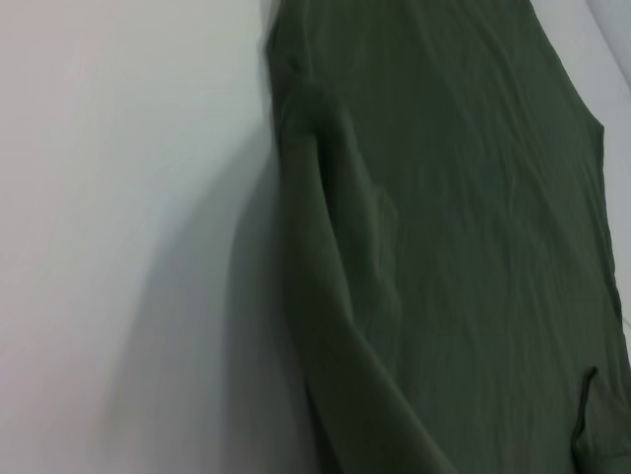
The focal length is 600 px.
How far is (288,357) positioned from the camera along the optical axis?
237 millimetres

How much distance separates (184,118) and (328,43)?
117 mm

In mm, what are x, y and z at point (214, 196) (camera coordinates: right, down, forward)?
(-36, -17, 228)

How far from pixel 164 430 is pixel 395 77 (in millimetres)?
260

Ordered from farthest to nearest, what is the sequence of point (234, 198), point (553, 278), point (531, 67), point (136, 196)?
point (531, 67)
point (553, 278)
point (234, 198)
point (136, 196)

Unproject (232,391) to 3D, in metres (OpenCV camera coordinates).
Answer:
(-0.027, 0.052, 0.210)

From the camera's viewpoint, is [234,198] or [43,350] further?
[234,198]

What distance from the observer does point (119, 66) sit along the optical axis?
208 mm

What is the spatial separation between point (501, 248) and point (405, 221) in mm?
130

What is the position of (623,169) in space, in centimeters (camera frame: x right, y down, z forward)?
(45.1, -10.2, 86.9)

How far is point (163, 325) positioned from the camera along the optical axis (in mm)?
195

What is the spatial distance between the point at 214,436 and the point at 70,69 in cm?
12.7

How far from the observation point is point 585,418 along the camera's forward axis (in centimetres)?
47.1

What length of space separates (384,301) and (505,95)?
0.314 m

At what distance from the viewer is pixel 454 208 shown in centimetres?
38.5

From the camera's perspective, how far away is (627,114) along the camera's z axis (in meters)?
1.014

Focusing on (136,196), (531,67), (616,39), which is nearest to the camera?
(136,196)

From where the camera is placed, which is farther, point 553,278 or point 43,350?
point 553,278

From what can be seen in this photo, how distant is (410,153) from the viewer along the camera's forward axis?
1.173 ft

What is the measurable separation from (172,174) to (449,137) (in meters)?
0.245

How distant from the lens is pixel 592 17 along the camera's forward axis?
97.6 cm

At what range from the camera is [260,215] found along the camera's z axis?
0.802 ft

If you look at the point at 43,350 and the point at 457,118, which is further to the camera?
the point at 457,118
